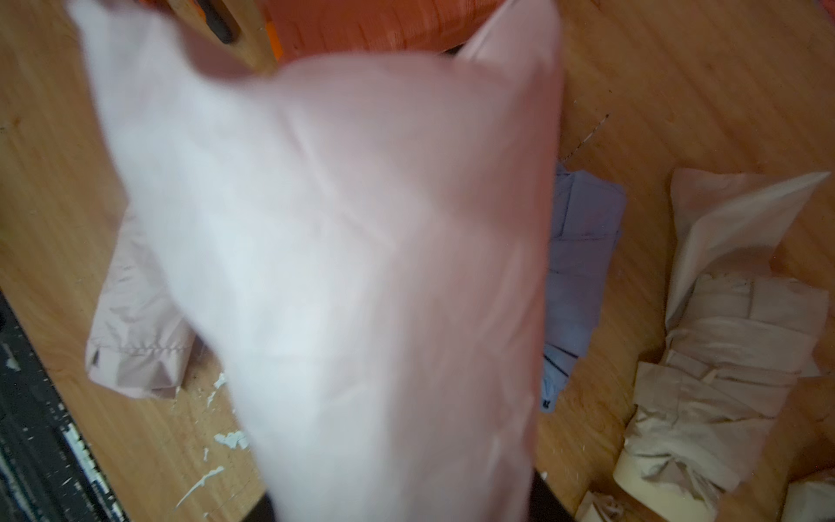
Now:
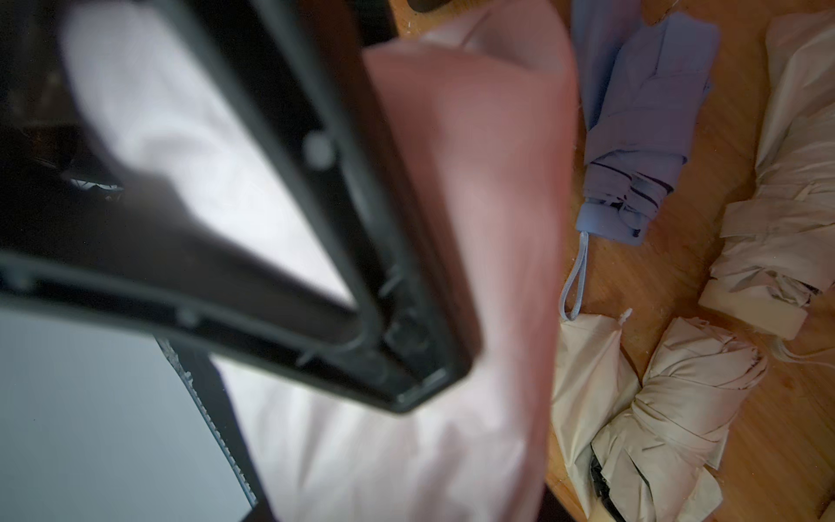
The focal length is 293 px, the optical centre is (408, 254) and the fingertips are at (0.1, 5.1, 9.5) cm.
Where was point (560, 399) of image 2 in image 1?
out of view
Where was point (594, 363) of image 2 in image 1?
out of view
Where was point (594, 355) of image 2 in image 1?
out of view
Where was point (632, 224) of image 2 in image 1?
[545, 395]
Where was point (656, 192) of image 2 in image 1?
[566, 362]
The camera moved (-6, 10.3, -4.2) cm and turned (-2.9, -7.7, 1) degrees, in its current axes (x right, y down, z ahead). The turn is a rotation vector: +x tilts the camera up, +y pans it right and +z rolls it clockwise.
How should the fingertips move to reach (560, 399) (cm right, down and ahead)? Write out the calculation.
Same point in image 1: out of view, so can't triangulate
Estimated depth ≈ 25.8 cm
Right of the camera ≈ 13.5 cm
Down from the camera ≈ 12.0 cm
From the fingertips = (right, down, depth) − fingertips = (13.5, 12.0, 25.8) − (0.1, 5.1, 9.5) = (13.4, 6.9, 16.3) cm
Between the fingers? no
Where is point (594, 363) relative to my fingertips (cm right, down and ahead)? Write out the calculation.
Same point in image 1: out of view, so can't triangulate
Estimated depth ≈ 25.0 cm
Right of the camera ≈ 15.9 cm
Down from the camera ≈ 8.7 cm
From the fingertips = (right, down, depth) − fingertips = (15.9, 8.7, 25.0) − (0.1, 5.1, 9.5) = (15.8, 3.6, 15.5) cm
Between the fingers? no
